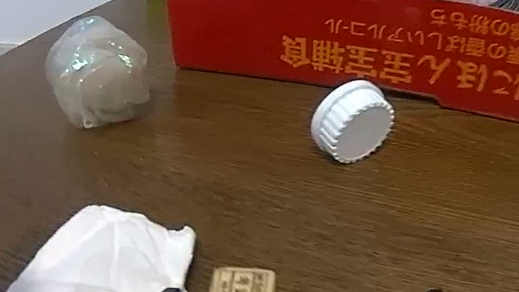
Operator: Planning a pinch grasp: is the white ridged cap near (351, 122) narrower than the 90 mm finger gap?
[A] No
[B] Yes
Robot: B
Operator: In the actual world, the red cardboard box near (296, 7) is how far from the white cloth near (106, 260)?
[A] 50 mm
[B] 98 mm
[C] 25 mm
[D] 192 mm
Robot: D
